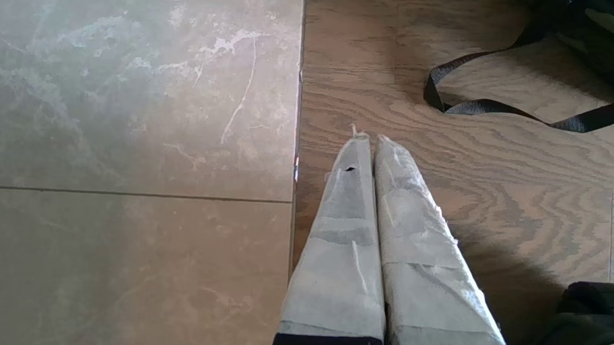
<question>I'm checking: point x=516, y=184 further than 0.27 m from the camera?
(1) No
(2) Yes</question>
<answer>2</answer>
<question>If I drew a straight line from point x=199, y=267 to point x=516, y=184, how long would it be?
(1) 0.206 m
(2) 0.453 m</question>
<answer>2</answer>
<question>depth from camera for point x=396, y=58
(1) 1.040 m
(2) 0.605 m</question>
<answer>2</answer>
